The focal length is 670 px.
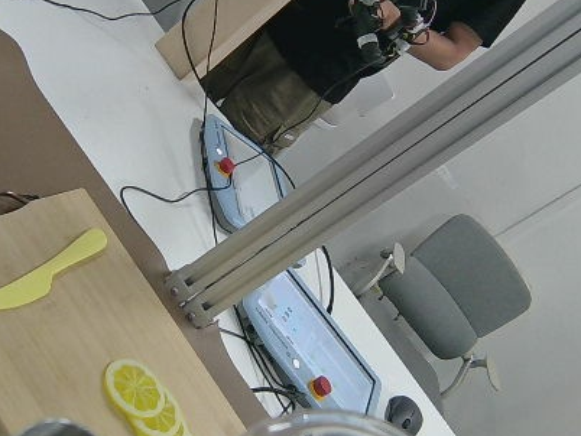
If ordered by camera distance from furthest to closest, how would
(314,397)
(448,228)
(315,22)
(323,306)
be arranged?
1. (448,228)
2. (315,22)
3. (323,306)
4. (314,397)

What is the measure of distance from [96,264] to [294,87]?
114.6 centimetres

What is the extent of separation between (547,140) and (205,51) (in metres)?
1.535

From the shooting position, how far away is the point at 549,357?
2607mm

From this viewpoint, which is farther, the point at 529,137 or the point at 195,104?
the point at 529,137

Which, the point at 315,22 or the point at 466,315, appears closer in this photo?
the point at 315,22

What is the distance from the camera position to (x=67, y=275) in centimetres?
59.3

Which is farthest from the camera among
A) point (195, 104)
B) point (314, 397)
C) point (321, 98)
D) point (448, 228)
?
point (448, 228)

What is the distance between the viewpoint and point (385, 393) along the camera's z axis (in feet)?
4.195

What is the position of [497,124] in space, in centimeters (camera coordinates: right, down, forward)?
(18.3, -8.3, 59.5)

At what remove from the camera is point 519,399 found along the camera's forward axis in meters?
2.679

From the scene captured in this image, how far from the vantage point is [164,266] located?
74.2 cm

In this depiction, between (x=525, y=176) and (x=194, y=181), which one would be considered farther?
(x=525, y=176)

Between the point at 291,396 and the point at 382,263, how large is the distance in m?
1.538

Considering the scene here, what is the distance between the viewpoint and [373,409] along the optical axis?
112.8 cm

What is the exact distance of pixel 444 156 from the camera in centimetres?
61.3

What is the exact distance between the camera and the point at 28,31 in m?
0.995

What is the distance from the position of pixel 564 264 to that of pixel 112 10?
6.275ft

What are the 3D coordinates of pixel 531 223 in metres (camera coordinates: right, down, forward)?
(0.881, 0.017, 2.489)

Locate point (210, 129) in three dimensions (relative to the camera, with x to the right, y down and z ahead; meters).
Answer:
(-0.152, -0.169, 1.257)

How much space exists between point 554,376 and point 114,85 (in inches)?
84.85

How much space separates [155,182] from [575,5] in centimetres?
67.7

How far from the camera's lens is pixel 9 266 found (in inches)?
21.46
